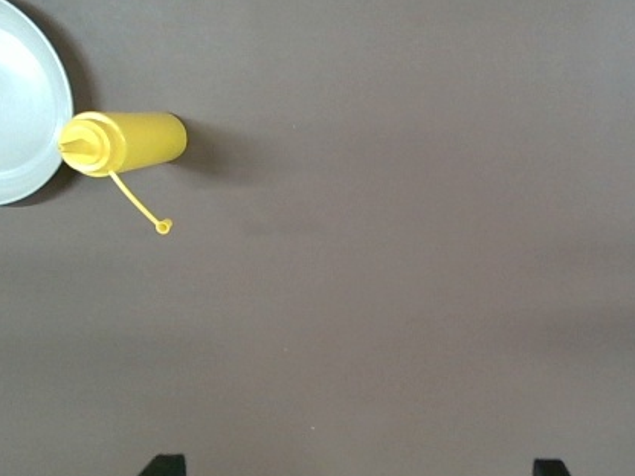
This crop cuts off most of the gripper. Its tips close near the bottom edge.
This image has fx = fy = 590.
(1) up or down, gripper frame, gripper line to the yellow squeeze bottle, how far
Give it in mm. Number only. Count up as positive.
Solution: +111
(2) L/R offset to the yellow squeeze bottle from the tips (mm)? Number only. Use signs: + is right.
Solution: -204
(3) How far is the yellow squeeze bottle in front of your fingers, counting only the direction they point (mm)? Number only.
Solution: 278
